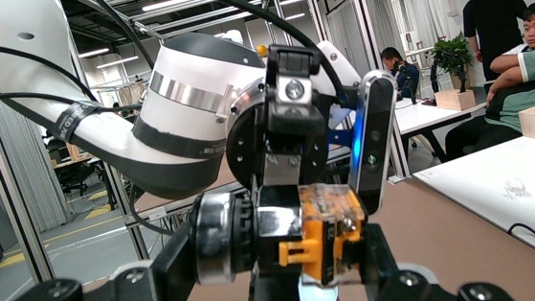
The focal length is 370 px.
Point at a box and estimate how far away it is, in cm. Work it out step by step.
Position in the image: (452, 99)
Edges: (435, 99), (475, 99)
Span in pixels = 475 - 435 = 40 px
Real span: about 24.0 cm
Depth = focal length * real span / span in pixels = 370 * 24.0 / 40 = 222.0 cm
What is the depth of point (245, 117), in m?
0.25
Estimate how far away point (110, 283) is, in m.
0.11
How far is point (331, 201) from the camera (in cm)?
15.1
